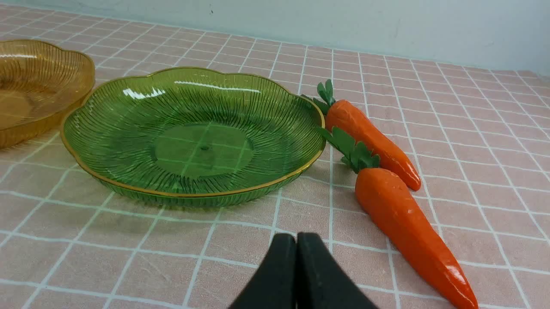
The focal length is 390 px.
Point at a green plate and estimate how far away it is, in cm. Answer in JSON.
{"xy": [129, 124], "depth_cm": 40.8}
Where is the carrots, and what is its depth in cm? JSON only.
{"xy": [374, 137], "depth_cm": 40.5}
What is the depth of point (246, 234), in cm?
31.6
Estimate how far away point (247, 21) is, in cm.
71.1
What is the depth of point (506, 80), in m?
0.674
